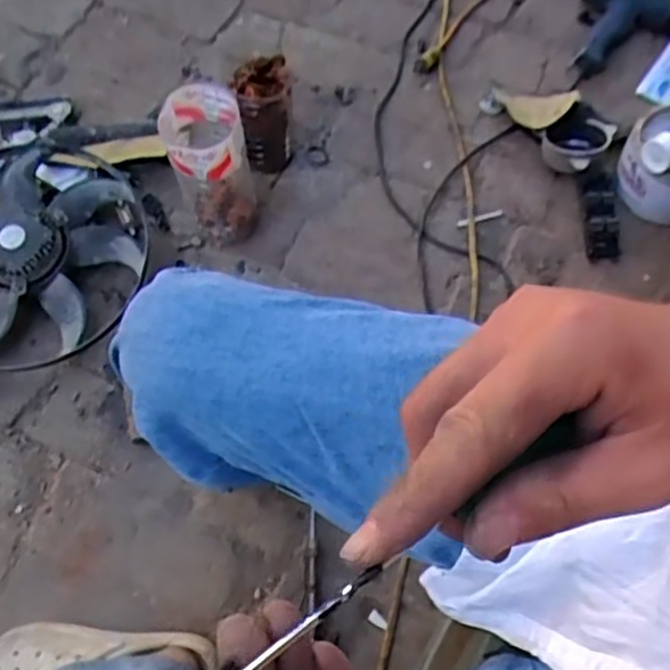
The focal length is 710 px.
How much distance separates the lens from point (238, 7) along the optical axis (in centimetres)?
128.4

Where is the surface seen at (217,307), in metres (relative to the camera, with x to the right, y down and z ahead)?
(-0.076, -0.018, 0.459)

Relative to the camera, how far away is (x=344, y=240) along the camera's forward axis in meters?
1.07

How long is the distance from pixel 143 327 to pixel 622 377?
33.7 cm

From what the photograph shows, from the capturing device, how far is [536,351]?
19.5 cm

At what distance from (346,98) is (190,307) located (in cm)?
83.4

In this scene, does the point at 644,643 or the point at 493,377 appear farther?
the point at 644,643

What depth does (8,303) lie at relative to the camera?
981mm

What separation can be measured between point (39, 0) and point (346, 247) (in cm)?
72.2

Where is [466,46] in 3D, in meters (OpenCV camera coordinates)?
(0.228, -0.500, 1.234)

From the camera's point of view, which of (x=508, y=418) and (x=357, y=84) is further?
(x=357, y=84)

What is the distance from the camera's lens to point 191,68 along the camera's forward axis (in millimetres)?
1224

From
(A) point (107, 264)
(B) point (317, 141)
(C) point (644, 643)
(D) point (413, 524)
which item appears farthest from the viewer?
(B) point (317, 141)

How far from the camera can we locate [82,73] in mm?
1186

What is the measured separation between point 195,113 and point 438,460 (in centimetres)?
83.4

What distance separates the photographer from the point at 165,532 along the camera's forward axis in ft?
2.92

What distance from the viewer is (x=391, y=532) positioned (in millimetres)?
188

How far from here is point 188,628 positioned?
0.85 meters

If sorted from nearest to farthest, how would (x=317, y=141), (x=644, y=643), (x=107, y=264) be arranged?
(x=644, y=643) → (x=107, y=264) → (x=317, y=141)

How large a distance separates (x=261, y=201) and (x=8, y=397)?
0.45m

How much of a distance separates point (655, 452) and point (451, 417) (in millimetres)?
61

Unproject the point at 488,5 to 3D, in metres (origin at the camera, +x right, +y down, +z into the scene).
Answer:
(0.273, -0.587, 1.269)

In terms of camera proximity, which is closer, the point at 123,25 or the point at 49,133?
the point at 49,133
